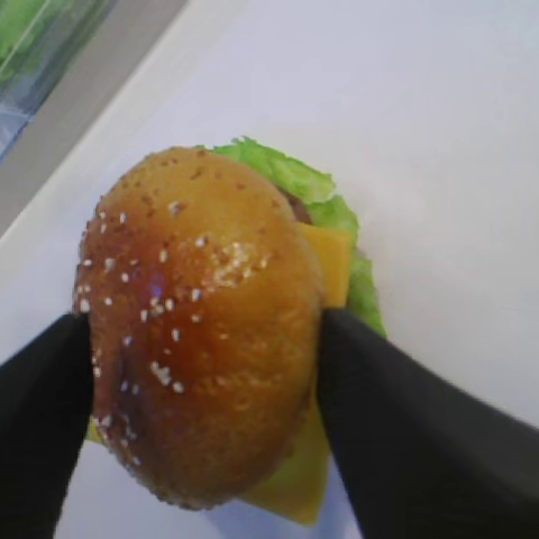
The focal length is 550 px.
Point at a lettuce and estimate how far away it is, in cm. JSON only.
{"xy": [316, 192], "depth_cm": 17.3}
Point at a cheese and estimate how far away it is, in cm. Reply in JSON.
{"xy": [304, 472], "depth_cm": 14.7}
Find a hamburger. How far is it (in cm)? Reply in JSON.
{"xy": [200, 326], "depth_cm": 10.8}
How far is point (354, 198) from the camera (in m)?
0.198
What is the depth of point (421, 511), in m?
0.070
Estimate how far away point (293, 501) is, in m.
0.148
